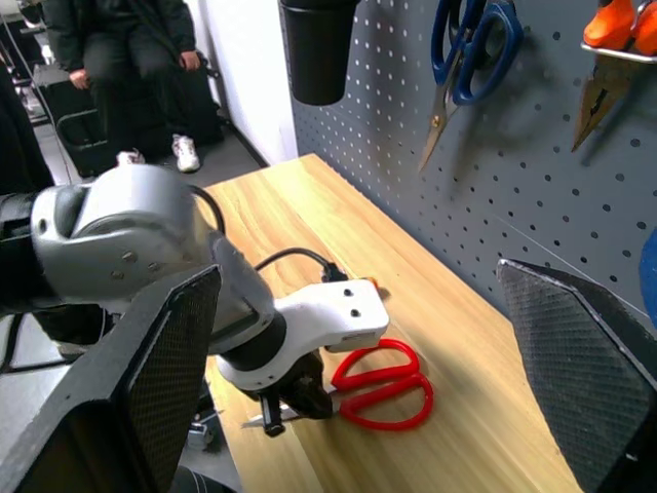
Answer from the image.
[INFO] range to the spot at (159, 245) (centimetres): 18.4
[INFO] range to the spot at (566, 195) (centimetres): 30.9
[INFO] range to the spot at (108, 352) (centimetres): 6.5
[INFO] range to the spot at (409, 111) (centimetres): 45.0
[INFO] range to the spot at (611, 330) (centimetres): 6.6
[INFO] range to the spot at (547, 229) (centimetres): 34.1
